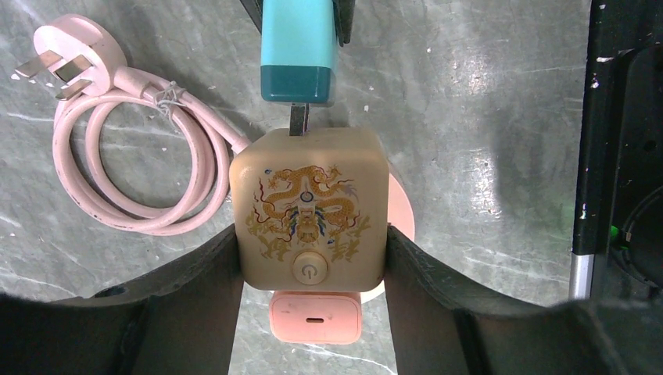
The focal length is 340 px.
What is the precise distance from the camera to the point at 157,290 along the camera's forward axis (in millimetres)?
74

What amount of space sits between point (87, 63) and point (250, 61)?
0.080 meters

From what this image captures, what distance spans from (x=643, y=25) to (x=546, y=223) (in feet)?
0.371

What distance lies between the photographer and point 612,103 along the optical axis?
0.176 meters

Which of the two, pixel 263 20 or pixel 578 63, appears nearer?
pixel 263 20

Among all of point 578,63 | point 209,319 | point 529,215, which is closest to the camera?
point 209,319

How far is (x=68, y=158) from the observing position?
0.689 ft

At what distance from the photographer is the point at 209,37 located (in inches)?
7.30

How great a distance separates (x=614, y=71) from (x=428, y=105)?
0.094m

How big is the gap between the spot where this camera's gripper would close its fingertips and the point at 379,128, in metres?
0.078

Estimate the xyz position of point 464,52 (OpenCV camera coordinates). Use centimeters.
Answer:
(7.2, -7.3, 18.0)

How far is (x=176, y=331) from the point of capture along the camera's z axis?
0.072 m

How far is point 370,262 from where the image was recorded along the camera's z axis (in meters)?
0.122

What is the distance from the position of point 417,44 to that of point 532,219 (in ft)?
0.417

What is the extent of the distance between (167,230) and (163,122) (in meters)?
0.071

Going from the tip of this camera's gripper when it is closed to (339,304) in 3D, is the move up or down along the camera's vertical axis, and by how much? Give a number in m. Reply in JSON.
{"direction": "down", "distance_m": 0.027}

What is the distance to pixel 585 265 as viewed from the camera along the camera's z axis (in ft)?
0.695

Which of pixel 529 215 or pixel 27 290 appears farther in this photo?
pixel 27 290

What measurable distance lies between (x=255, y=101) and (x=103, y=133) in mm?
100

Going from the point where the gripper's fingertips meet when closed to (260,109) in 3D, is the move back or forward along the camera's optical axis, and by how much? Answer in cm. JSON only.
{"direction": "forward", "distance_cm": 4.7}

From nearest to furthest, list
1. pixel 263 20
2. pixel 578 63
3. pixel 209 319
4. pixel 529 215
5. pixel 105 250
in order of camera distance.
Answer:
1. pixel 209 319
2. pixel 263 20
3. pixel 578 63
4. pixel 529 215
5. pixel 105 250

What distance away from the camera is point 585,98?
0.597 feet

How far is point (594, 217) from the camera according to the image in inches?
7.88

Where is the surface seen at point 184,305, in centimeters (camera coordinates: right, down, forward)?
(-3.3, 2.6, 7.6)

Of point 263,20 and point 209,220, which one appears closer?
point 263,20

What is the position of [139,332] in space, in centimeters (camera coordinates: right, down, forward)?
(-3.3, 2.5, 5.8)

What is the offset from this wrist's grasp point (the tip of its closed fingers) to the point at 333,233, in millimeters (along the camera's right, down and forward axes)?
(7, -2, -30)
